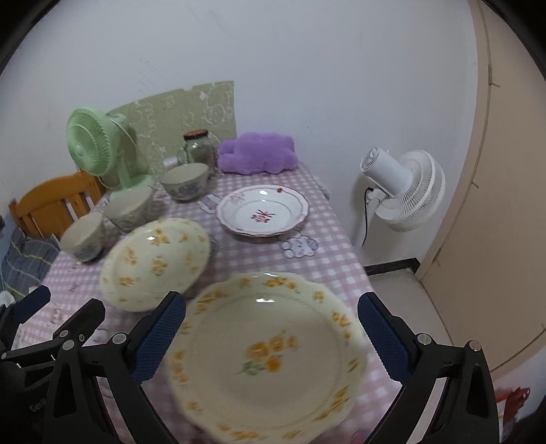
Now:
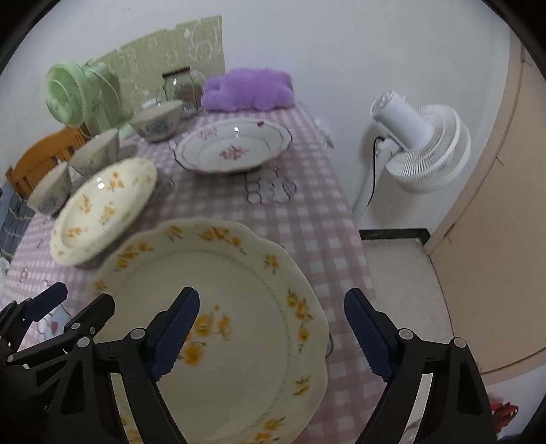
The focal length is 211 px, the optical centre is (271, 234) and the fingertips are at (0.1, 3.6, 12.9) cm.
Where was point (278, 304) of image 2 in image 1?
[326, 321]
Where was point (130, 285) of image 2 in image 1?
[210, 323]
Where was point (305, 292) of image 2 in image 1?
[343, 310]
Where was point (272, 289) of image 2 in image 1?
[321, 312]
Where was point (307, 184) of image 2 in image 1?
[324, 240]
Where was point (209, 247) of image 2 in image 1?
[271, 291]
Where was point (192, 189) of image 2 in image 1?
[236, 247]
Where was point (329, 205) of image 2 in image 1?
[343, 254]
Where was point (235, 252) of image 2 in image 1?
[291, 293]
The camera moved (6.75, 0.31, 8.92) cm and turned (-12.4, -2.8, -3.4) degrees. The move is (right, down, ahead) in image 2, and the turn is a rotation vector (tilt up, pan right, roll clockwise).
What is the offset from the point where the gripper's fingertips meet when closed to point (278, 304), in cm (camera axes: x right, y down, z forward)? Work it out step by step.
Same point in image 1: (326, 321)
Lens distortion: too large to triangulate
Estimated depth ≈ 15.5 cm
Right of the camera ≈ 0.5 cm
Down from the camera ≈ 5.4 cm
From the fingertips = (right, down, depth) - fingertips = (0.5, 5.4, 15.5) - (0.1, 3.6, 12.9) = (0.4, 1.8, 2.6) cm
Between the fingers? no
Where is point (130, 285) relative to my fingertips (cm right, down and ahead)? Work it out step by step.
Same point in image 1: (210, 323)
Lens distortion: too large to triangulate
Estimated depth ≈ 16.5 cm
Right of the camera ≈ -13.5 cm
Down from the camera ≈ 4.9 cm
From the fingertips = (right, down, depth) - fingertips = (-13.5, 4.9, 16.5) - (0.1, 3.6, 12.9) = (-13.6, 1.3, 3.6) cm
Between the fingers? no
